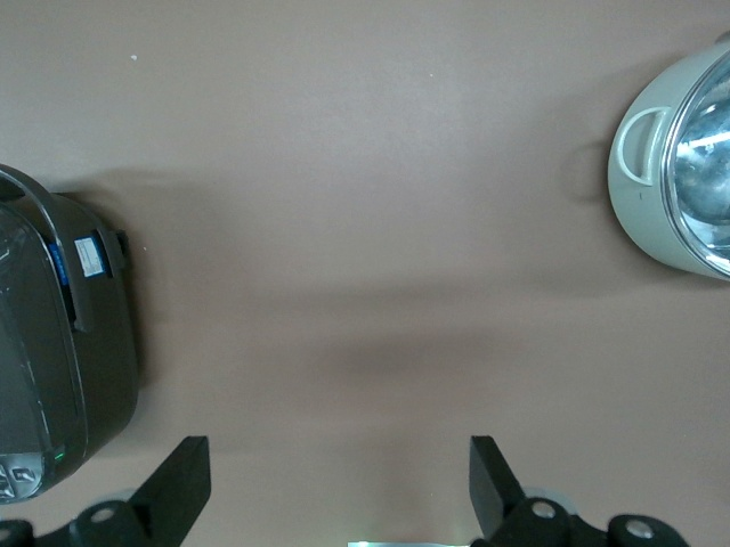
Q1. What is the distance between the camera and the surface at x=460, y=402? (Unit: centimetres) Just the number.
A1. 60.5

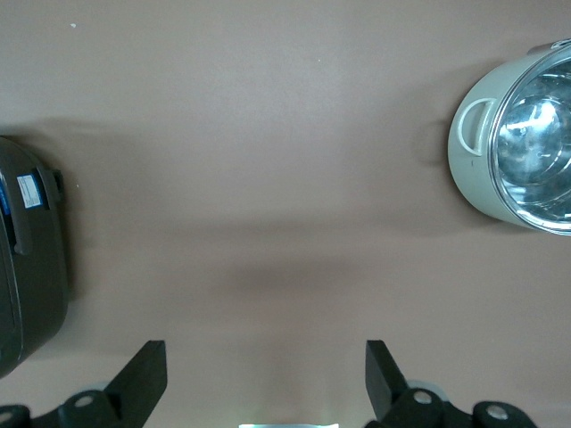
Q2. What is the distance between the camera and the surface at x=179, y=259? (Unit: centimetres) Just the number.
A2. 59.1

